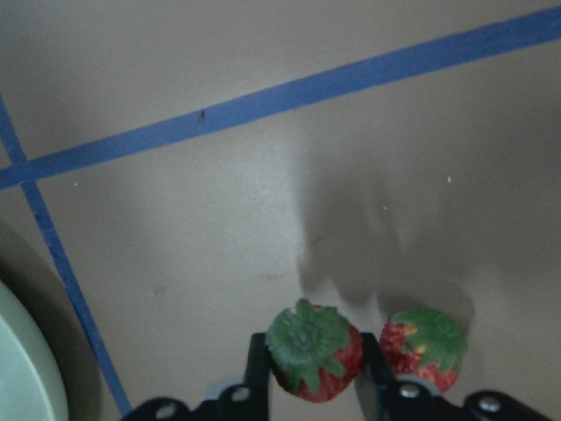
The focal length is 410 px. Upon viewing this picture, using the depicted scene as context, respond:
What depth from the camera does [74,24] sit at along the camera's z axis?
167 mm

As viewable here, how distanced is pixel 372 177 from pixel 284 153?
0.035 m

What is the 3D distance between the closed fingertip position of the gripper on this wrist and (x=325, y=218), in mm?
56

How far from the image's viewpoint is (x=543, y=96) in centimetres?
13.3

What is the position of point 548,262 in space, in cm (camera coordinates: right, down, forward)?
(9.8, 1.8, 14.8)

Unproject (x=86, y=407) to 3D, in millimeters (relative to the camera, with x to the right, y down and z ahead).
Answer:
(-114, 114, 235)

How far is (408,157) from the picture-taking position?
0.150 meters

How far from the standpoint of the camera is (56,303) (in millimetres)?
217

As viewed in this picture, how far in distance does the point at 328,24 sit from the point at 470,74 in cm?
5.1

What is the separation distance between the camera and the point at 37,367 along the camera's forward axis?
7.74 inches

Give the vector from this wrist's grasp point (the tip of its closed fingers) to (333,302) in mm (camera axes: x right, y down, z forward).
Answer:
(10, -19, 15)

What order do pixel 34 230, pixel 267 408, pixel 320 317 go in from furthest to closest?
pixel 34 230, pixel 320 317, pixel 267 408

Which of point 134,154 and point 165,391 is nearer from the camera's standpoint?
point 134,154

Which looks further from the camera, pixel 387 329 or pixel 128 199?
pixel 128 199

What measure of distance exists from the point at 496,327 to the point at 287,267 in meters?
0.087

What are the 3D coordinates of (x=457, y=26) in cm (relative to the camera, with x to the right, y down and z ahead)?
(5.8, -6.1, 13.3)

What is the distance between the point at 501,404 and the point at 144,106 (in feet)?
0.531

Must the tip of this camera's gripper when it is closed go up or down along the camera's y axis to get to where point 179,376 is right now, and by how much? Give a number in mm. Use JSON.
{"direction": "down", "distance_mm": 28}

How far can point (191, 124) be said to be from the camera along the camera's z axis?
16.8 cm

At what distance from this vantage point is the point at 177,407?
0.105 metres

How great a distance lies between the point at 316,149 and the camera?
157 mm

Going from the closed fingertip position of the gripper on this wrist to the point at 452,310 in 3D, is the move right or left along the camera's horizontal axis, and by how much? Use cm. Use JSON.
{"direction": "right", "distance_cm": 5.7}

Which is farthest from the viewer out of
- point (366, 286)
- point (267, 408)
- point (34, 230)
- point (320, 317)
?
point (34, 230)

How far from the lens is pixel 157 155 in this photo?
176 mm

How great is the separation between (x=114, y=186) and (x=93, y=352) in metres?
0.098

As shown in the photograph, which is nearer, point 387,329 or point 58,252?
point 387,329

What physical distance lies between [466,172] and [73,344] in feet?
0.705
